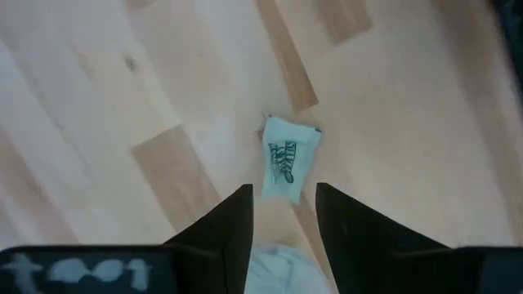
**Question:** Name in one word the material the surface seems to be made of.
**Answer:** Wood

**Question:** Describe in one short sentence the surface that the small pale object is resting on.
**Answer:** It is resting on a light brown wooden surface with a plank-like pattern.

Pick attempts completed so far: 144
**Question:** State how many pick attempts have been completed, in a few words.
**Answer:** 144 pick attempts

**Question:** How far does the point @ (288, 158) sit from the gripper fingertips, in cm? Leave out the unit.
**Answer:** 5.7

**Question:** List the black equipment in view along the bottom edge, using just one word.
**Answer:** Gripper

